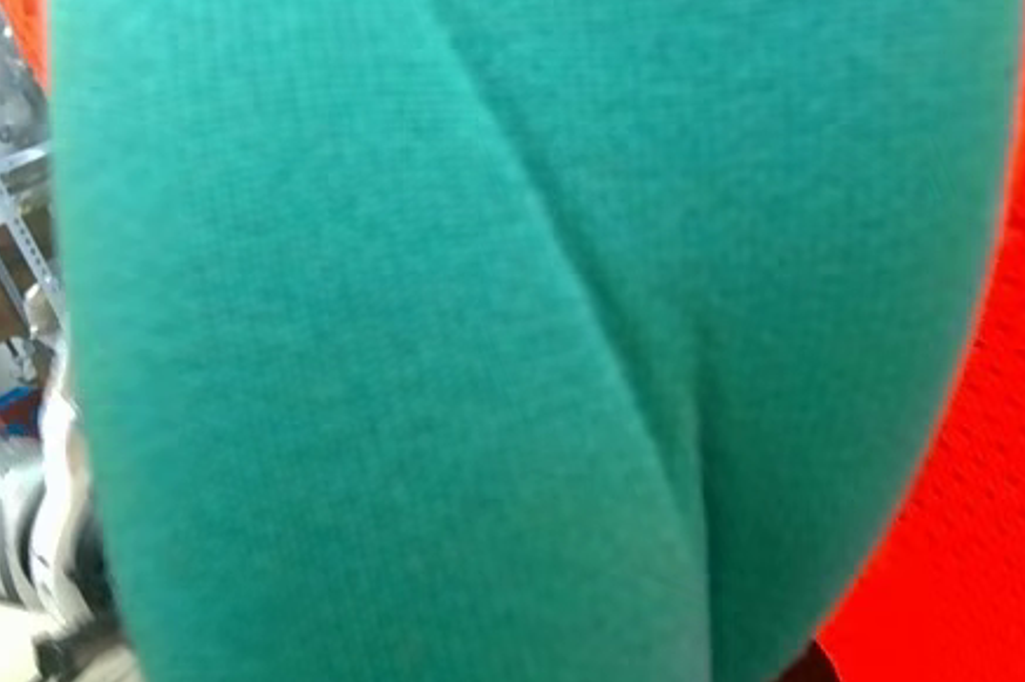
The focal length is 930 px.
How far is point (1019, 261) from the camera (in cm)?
12.0
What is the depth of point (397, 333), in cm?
5.1
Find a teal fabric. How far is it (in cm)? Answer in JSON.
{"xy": [528, 181], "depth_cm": 5.3}
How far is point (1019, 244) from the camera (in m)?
0.119
